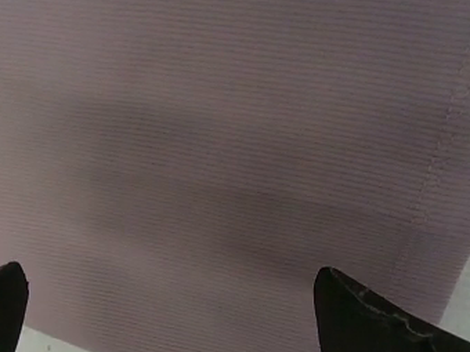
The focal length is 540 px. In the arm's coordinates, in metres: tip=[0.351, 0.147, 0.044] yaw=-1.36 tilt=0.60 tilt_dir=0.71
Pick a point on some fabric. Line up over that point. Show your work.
Fabric: pixel (173, 95)
Where the gripper would land: (200, 240)
Error right in the image ~ -0.008 m
Error up in the image ~ 0.047 m
Image right, in the arm's axes = (cos(yaw), sin(yaw)) = (cos(-1.36), sin(-1.36)) = (0.209, -0.978)
Image up, in the arm's axes = (-sin(yaw), cos(yaw)) = (0.978, 0.209)
Move = error right * image right + error up * image up = -0.008 * (0.209, -0.978) + 0.047 * (0.978, 0.209) = (0.044, 0.018) m
Target = tip + move = (0.351, 0.147) + (0.044, 0.018) = (0.395, 0.165) m
Distance to move = sqrt(0.044**2 + 0.018**2) = 0.048 m
Already lined up (within 0.02 m)? 0.048 >= 0.02, so no
